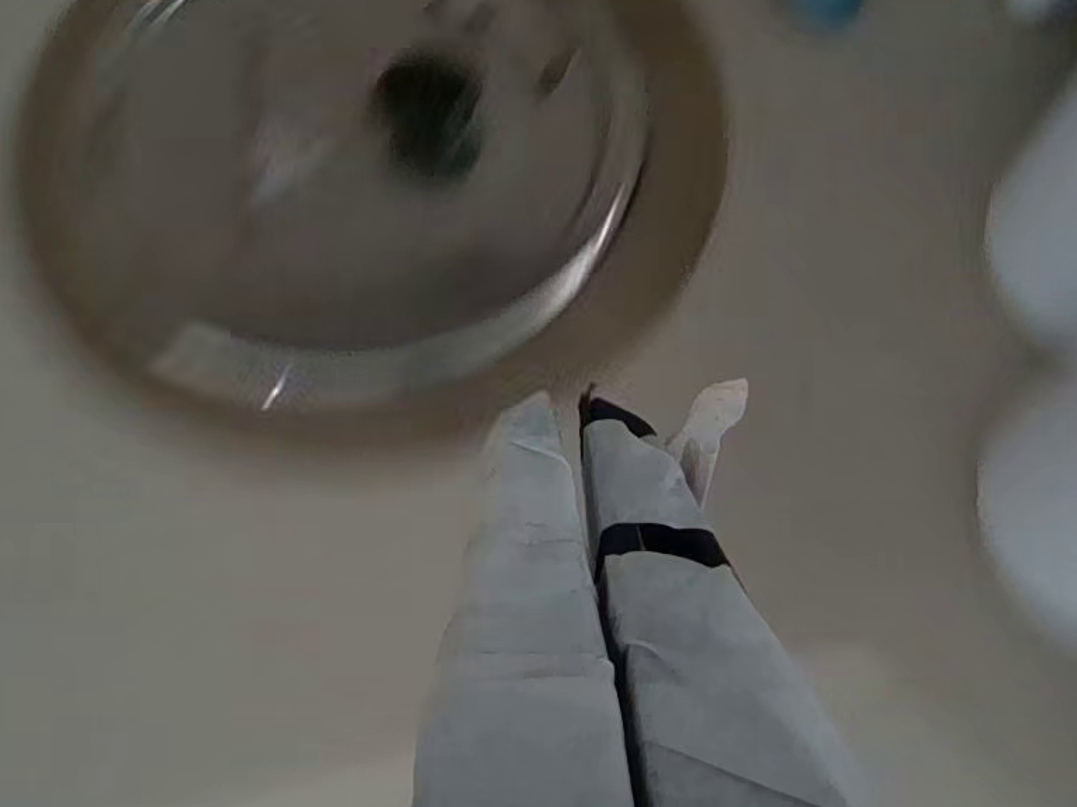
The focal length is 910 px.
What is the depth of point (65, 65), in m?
0.405
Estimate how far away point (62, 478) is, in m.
0.352
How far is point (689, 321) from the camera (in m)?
0.361
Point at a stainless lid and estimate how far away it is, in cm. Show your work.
Location: (335, 152)
Endpoints: (23, 183), (634, 183)
Size in the image = 634 - 23 = 611 px
Physical size: about 26.3 cm
Distance = focal length * physical size / size in the image = 910 * 26.3 / 611 = 39.2 cm
